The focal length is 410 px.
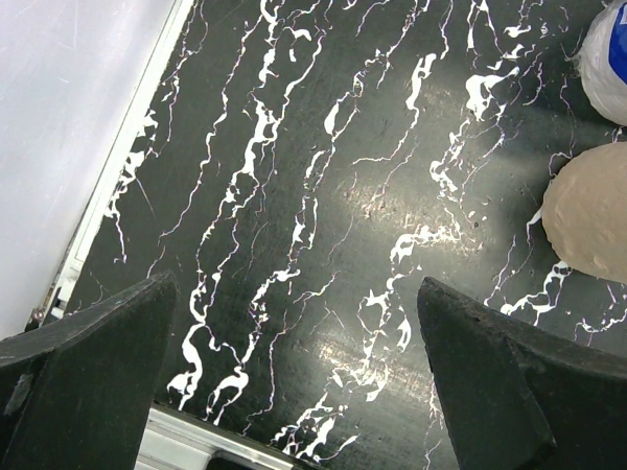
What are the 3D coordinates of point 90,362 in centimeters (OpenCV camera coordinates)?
(-4.9, 2.8, 8.9)

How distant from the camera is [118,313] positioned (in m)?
0.10

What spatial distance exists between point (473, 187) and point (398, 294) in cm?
11.3

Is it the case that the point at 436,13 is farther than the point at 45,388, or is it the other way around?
the point at 436,13

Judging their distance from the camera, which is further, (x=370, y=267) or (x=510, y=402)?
(x=370, y=267)

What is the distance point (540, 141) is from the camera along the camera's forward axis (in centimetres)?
36.0

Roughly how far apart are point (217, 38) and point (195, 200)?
141mm

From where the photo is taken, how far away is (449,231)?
0.36 m

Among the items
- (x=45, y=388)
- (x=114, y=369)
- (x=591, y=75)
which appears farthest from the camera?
(x=591, y=75)

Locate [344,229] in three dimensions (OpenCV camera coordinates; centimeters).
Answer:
(2.6, -0.5, 35.3)

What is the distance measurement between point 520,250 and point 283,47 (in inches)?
10.63

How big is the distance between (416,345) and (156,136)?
0.29 metres

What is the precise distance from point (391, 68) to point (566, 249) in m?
0.21

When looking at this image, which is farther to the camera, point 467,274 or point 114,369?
point 467,274

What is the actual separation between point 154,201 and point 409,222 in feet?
0.72

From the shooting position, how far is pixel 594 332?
14.33 inches

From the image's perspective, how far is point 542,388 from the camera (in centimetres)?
7.4

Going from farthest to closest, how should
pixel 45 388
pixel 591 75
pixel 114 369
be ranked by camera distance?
pixel 591 75
pixel 114 369
pixel 45 388

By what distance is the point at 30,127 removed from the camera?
0.884 feet

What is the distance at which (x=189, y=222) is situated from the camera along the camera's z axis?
1.141ft

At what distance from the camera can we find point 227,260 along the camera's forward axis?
350mm

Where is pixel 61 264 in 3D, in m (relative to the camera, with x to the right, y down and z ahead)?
(-0.233, 0.028, 0.368)

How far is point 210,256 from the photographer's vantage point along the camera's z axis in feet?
1.15
